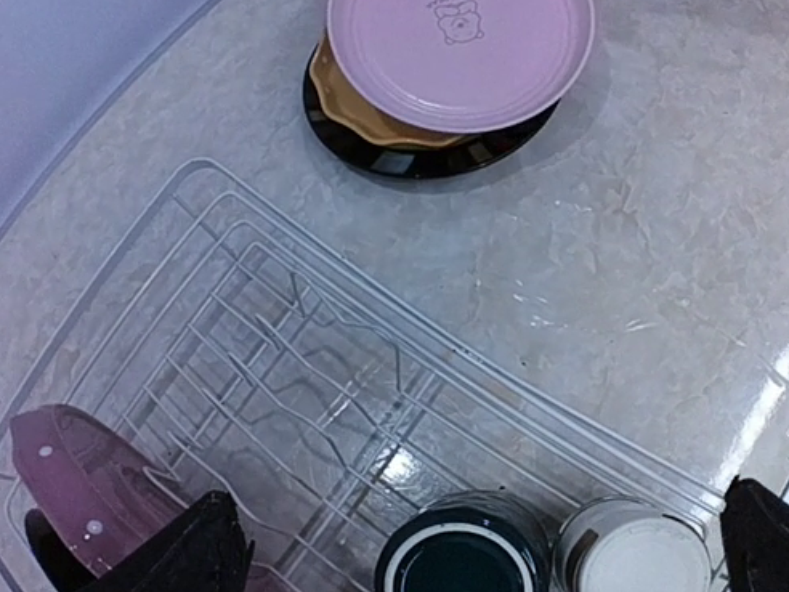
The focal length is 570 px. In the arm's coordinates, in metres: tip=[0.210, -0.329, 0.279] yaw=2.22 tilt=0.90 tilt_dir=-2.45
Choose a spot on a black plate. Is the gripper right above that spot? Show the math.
Black plate: at (477, 153)
Going straight down, the gripper lands at: (504, 502)
Error right in the image ≈ -0.012 m
Error up in the image ≈ 0.244 m
Image right, in the arm's axes = (cos(yaw), sin(yaw)) = (cos(2.22), sin(2.22)) = (-0.605, 0.797)
Image up, in the arm's axes = (-sin(yaw), cos(yaw)) = (-0.797, -0.605)
Move = error right × image right + error up × image up = -0.012 × (-0.605, 0.797) + 0.244 × (-0.797, -0.605) = (-0.187, -0.157) m
Goal = tip + move = (0.210, -0.329) + (-0.187, -0.157) = (0.023, -0.486) m
Length of the move = √((-0.187)² + (-0.157)²) = 0.244 m
Lined up (within 0.02 m)? 0.244 ≥ 0.02, so no
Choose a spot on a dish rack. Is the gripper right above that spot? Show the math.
Dish rack: at (267, 374)
Going straight down, the gripper lands at: (504, 502)
Error right in the image ≈ -0.170 m
Error up in the image ≈ 0.086 m
Image right, in the arm's axes = (cos(yaw), sin(yaw)) = (cos(2.22), sin(2.22)) = (-0.605, 0.797)
Image up, in the arm's axes = (-sin(yaw), cos(yaw)) = (-0.797, -0.605)
Move = error right × image right + error up × image up = -0.170 × (-0.605, 0.797) + 0.086 × (-0.797, -0.605) = (0.034, -0.188) m
Goal = tip + move = (0.210, -0.329) + (0.034, -0.188) = (0.244, -0.517) m
Length of the move = √(0.034² + (-0.188)²) = 0.191 m
Lined up (within 0.02 m)? 0.191 ≥ 0.02, so no
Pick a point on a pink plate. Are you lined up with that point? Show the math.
Pink plate: at (459, 32)
Going straight down, the gripper lands at: (504, 502)
Error right in the image ≈ -0.021 m
Error up in the image ≈ 0.325 m
Image right, in the arm's axes = (cos(yaw), sin(yaw)) = (cos(2.22), sin(2.22)) = (-0.605, 0.797)
Image up, in the arm's axes = (-sin(yaw), cos(yaw)) = (-0.797, -0.605)
Move = error right × image right + error up × image up = -0.021 × (-0.605, 0.797) + 0.325 × (-0.797, -0.605) = (-0.246, -0.213) m
Goal = tip + move = (0.210, -0.329) + (-0.246, -0.213) = (-0.036, -0.542) m
Length of the move = √((-0.246)² + (-0.213)²) = 0.325 m
Lined up (within 0.02 m)? 0.325 ≥ 0.02, so no
